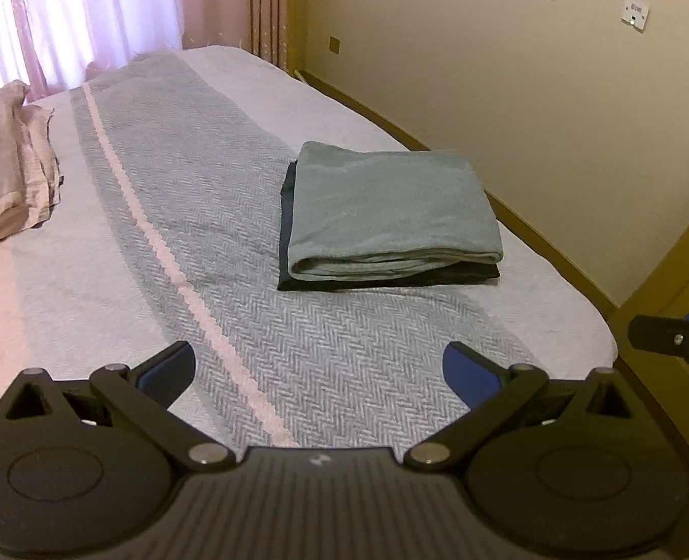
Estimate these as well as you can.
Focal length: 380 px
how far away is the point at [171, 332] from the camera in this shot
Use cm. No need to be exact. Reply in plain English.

The point at [171, 332] has a depth from the camera of 49 centimetres.

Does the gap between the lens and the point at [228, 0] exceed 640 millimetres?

yes

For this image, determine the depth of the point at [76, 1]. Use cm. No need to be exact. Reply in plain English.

The z-distance from the camera to the point at [76, 1] is 95 centimetres.

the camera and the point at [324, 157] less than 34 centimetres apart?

no

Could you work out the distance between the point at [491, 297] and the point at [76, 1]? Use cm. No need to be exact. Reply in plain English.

The distance separating the point at [491, 297] and the point at [76, 1] is roughly 186 centimetres.

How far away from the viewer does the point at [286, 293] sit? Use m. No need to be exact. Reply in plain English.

Along the camera's viewing axis, the point at [286, 293] is 0.55 metres out.

